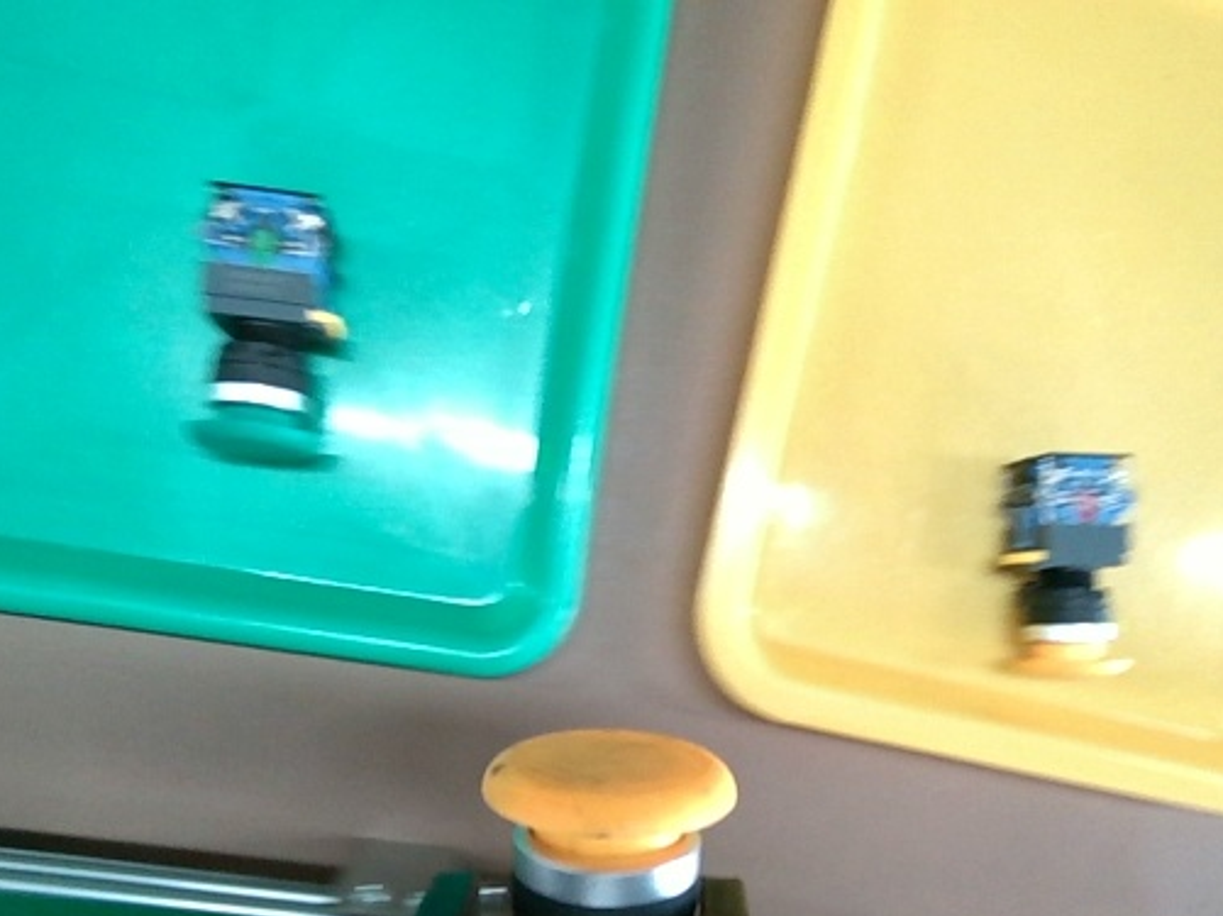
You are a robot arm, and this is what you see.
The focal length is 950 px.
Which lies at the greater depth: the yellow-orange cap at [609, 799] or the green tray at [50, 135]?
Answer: The green tray, by depth.
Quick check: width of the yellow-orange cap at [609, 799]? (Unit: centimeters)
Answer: The yellow-orange cap at [609, 799]: about 3.8 centimeters.
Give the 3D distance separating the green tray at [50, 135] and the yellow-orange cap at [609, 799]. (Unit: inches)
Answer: Best guess: 11.9 inches.
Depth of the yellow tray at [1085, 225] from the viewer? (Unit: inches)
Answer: 14.0 inches.
